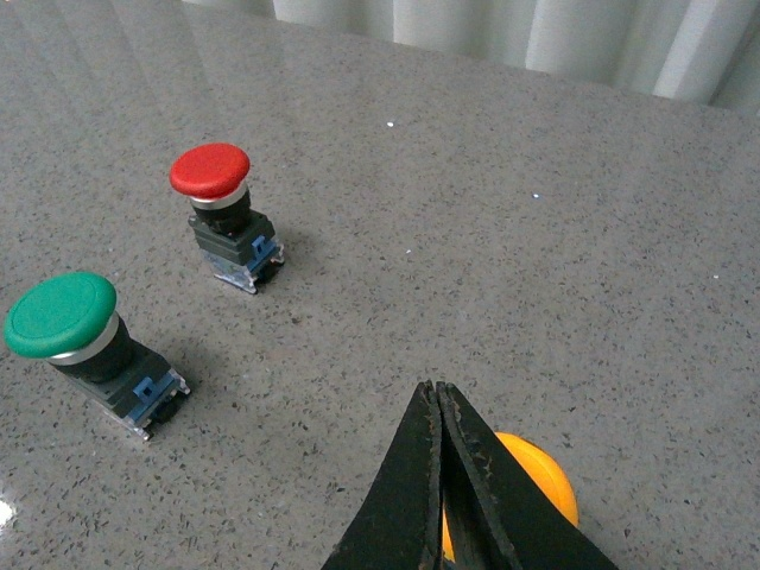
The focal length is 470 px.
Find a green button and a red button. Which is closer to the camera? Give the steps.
Green button: pixel (62, 314), depth ≈ 17.0 cm
Red button: pixel (209, 171), depth ≈ 22.0 cm
Compare the depths: 17.0 < 22.0
Answer: green button
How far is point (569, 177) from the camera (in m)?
0.326
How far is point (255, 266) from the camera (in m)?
0.259
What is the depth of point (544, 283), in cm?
26.6
